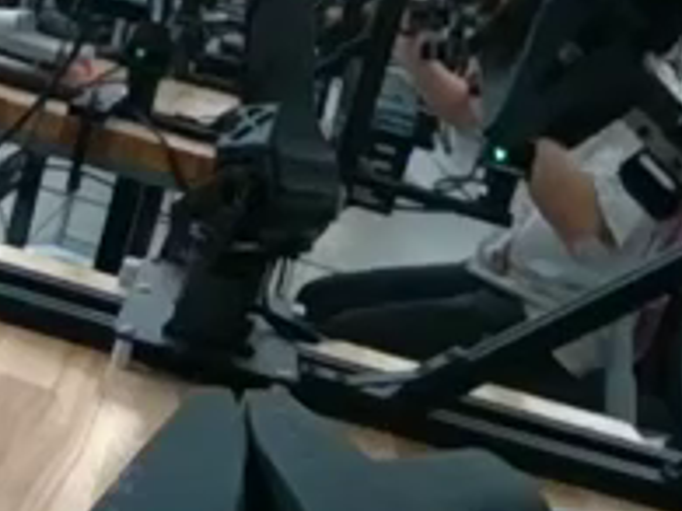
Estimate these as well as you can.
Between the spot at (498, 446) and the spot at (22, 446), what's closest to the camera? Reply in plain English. The spot at (22, 446) is closest.
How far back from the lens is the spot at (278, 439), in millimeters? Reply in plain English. 92 mm.
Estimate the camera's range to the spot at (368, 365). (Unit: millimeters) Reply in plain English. About 809 mm from the camera.
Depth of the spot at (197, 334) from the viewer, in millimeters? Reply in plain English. Around 765 mm.
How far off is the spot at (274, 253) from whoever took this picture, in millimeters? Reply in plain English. I'd estimate 760 mm.
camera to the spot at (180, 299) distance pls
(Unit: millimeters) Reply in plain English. Estimated at 770 mm.
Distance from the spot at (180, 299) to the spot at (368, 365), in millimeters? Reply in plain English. 142 mm or so.
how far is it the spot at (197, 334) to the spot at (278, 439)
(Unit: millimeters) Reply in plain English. About 681 mm apart.
